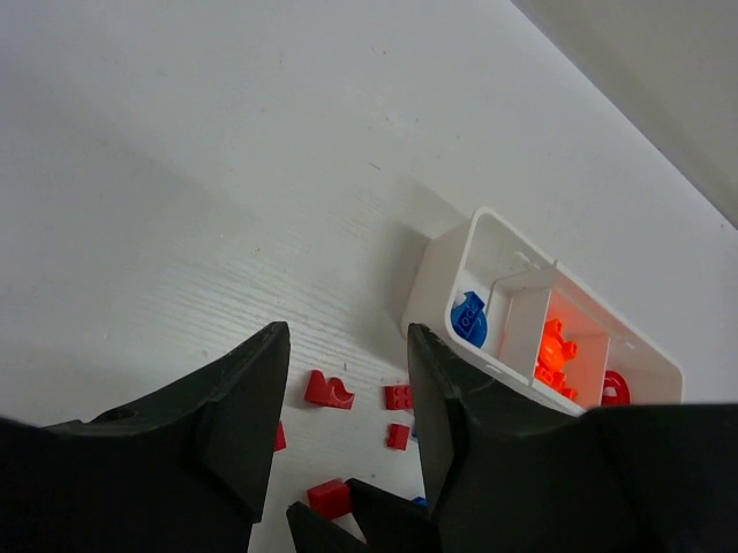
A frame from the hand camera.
Query: from the fingertips to the red legos, what's the x, y, z offset in cm? axes are x right, y down, z forward.
Result: (-1.9, 4.7, 11.5)
